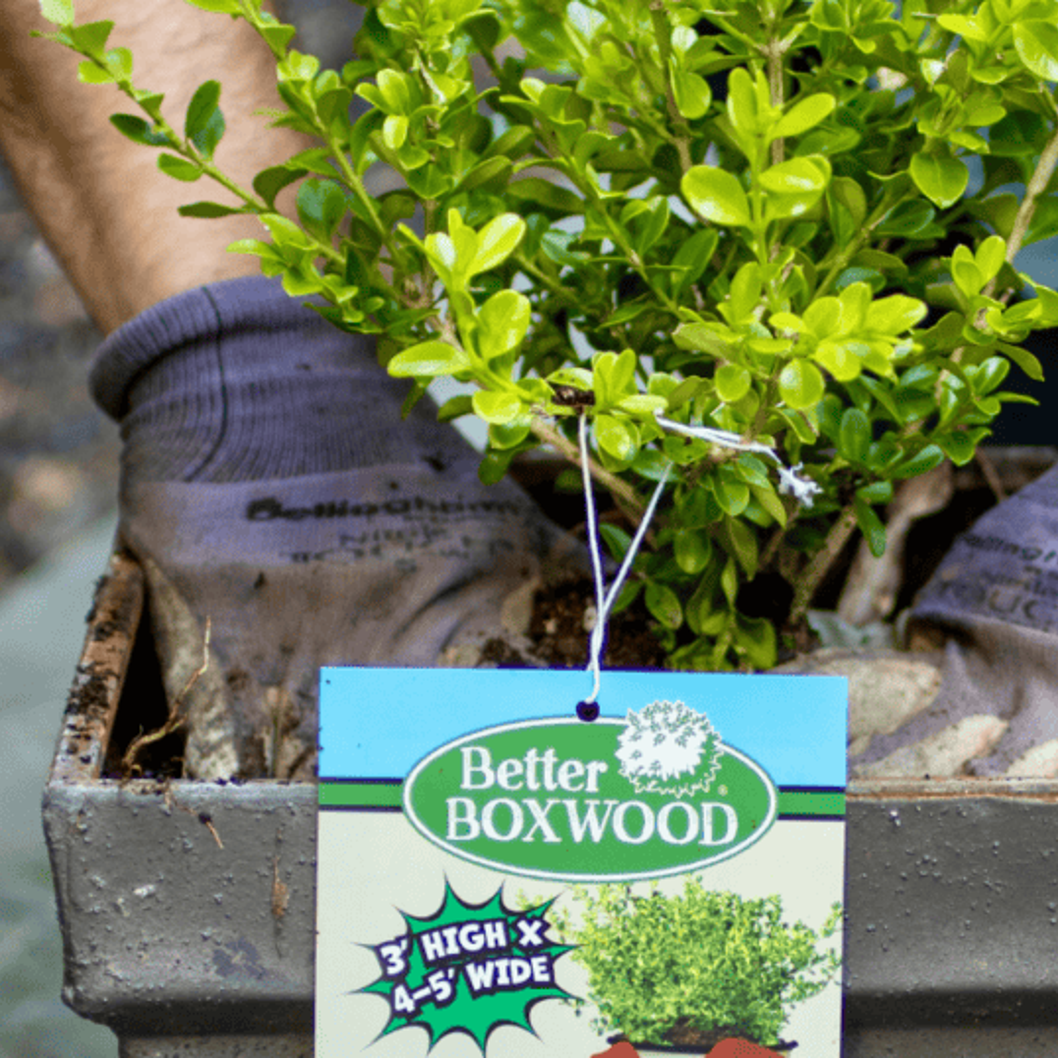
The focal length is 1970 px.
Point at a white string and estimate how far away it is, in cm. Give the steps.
Position in the image: (598, 573)
Opposite edges: (588, 415), (596, 703)
Size in pixels = sqrt((596 - 588)^2 + (703 - 415)^2) = 288 px
Actual size ≈ 7.4 cm
Distance from the camera = focal length * actual size / size in pixels = 1970 * 7.4 / 288 = 50.6 cm
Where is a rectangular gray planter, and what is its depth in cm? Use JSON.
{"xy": [921, 897], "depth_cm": 51.7}
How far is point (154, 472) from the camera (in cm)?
63.1
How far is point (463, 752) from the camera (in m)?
0.501
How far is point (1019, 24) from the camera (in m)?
0.450
